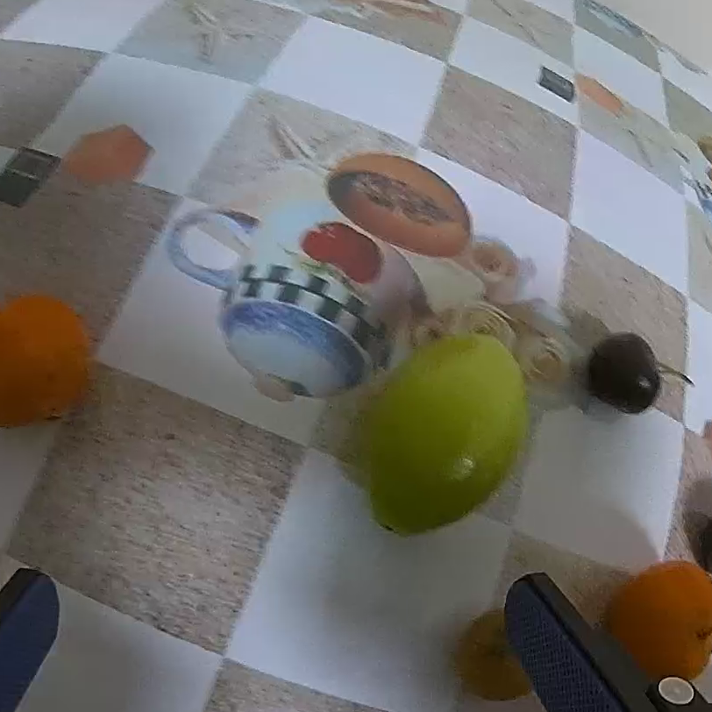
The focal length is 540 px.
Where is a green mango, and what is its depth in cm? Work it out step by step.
Position in the image: (445, 429)
Edge pixels: (436, 341), (453, 520)
Apparent size = sqrt((453 - 436)**2 + (520 - 341)**2) = 180 px
Real size ~ 4.3 cm
Depth = focal length * real size / apparent size = 540 * 4.3 / 180 = 12.9 cm
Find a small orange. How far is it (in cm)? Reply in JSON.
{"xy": [21, 362], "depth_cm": 11.6}
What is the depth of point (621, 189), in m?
0.188
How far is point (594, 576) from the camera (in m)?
0.145
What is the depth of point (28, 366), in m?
0.117
